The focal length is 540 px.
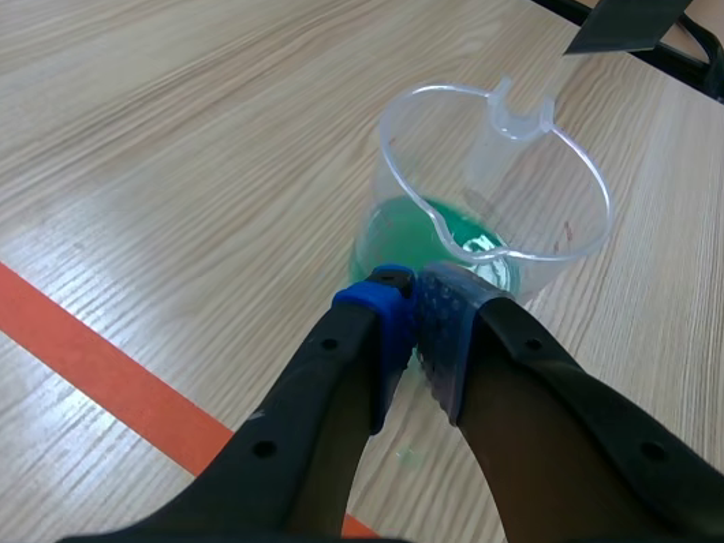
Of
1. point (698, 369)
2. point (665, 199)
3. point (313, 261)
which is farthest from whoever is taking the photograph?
point (665, 199)

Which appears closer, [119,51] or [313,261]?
[313,261]

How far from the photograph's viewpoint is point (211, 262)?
24.2 centimetres

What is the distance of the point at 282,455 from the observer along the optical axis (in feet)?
0.224

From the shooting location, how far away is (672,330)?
29.4cm

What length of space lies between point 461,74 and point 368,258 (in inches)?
9.69

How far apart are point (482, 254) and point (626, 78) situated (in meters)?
0.411

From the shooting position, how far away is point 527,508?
0.088m

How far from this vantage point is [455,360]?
0.109 metres

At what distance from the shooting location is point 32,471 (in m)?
0.175

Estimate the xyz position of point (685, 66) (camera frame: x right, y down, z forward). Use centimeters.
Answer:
(33.4, -21.3, 54.1)

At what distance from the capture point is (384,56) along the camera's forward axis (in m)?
0.391

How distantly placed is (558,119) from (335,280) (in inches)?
9.85

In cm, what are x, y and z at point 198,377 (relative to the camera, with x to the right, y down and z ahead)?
(-6.3, 4.1, 20.8)

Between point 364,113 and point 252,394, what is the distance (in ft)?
0.666

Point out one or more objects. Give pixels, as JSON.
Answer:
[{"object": "beaker", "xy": [495, 179]}]

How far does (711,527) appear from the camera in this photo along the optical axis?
54 mm

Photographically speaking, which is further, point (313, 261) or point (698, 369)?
point (698, 369)
